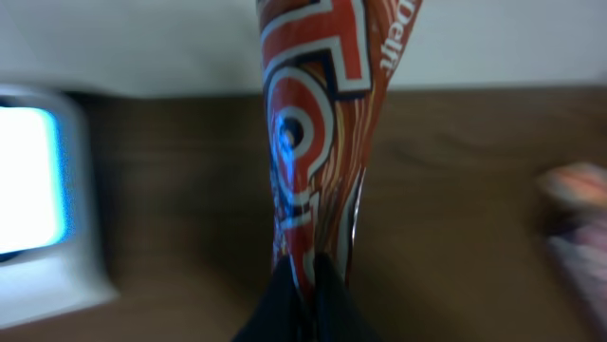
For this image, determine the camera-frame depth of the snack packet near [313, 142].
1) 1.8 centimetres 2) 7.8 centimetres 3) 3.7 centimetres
2) 7.8 centimetres
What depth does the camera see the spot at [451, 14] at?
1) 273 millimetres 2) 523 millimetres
1) 273 millimetres
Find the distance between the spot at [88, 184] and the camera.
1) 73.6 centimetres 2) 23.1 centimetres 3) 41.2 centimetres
2) 23.1 centimetres
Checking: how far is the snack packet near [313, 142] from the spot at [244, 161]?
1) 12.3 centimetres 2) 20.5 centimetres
2) 20.5 centimetres
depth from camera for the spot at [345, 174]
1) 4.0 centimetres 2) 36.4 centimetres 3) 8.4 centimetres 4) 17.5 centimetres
3) 8.4 centimetres
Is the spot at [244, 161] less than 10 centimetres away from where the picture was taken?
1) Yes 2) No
2) No
